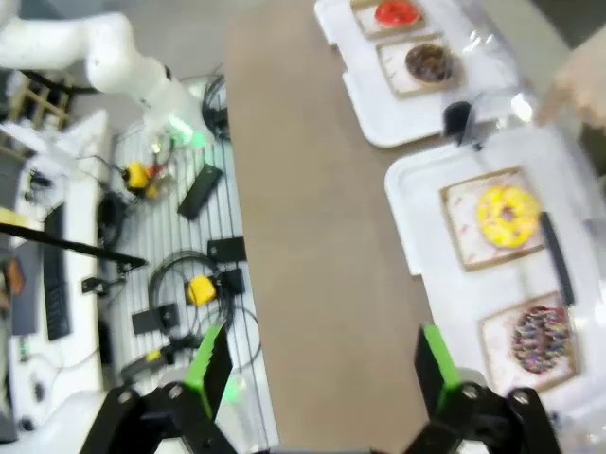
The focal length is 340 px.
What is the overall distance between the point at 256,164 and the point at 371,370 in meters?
0.411

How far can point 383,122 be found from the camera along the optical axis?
0.556 metres

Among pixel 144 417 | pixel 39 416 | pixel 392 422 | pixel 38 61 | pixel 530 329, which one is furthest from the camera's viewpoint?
pixel 39 416

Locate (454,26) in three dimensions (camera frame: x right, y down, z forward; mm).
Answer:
(301, -418, 552)

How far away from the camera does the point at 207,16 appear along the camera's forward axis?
2.231 meters

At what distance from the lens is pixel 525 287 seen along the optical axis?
422 mm

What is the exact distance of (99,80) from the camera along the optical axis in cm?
56.2

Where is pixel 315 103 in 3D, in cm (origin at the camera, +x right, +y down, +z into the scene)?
(2.2, -25.0, 62.1)

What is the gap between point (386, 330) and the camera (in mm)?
477

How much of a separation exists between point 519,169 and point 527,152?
0.156ft

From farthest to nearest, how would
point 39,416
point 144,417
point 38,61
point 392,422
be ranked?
point 39,416 > point 38,61 > point 392,422 > point 144,417

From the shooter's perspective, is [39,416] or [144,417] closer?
[144,417]

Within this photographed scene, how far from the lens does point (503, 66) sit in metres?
0.508

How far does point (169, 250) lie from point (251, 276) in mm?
362

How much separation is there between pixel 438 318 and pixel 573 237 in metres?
0.252

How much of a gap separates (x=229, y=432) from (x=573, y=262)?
0.678 m

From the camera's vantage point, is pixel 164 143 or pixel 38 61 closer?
pixel 38 61

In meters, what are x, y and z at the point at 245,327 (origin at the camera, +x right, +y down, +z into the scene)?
(-0.124, 0.197, 0.704)

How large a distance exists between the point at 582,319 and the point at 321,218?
0.451m

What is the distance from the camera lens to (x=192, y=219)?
818mm

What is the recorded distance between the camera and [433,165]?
1.648 feet

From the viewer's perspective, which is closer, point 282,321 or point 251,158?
point 282,321

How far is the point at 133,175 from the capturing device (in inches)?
32.20
